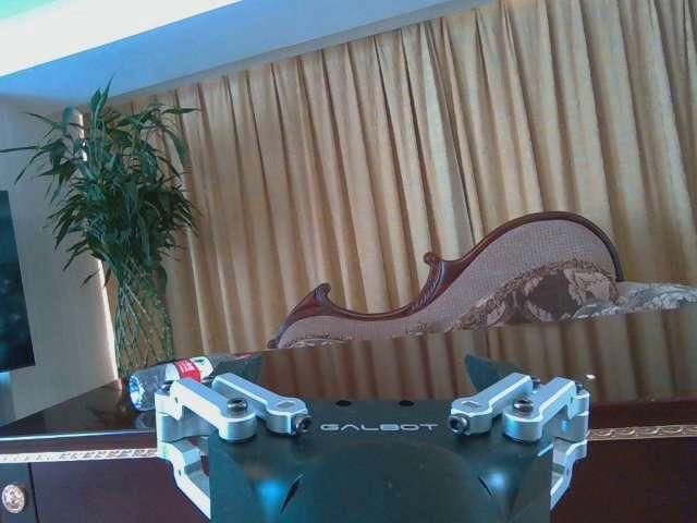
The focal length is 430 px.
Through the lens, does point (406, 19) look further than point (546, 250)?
Yes

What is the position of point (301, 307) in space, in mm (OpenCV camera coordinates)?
(-225, 232, 2250)

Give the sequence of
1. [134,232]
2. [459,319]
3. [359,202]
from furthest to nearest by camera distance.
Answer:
[359,202]
[134,232]
[459,319]

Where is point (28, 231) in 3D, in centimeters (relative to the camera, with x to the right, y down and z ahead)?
(-190.5, -19.4, 255.4)

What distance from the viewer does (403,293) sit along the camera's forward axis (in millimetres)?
2666

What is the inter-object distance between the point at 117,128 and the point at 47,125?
798 millimetres

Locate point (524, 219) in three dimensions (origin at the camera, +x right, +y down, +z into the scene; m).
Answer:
(0.843, -0.206, 1.986)

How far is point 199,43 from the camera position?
2.310 metres

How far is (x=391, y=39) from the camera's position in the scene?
2.626 meters

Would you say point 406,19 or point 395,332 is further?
point 406,19

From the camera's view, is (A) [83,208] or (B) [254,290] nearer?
(A) [83,208]

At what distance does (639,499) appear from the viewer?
0.451 meters

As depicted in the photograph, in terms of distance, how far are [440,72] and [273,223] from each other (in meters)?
1.412

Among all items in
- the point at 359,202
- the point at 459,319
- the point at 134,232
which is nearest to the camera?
the point at 459,319

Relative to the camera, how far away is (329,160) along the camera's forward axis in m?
2.737

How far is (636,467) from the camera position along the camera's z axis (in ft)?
1.470

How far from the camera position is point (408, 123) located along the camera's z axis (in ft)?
8.503

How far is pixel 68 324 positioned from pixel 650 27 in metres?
3.876

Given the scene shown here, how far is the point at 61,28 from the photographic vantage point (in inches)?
85.98

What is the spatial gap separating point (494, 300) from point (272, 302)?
1575 mm

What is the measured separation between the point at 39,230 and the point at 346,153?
1.979 meters

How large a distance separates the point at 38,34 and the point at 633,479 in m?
2.965

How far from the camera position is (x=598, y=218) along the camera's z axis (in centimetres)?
238.5
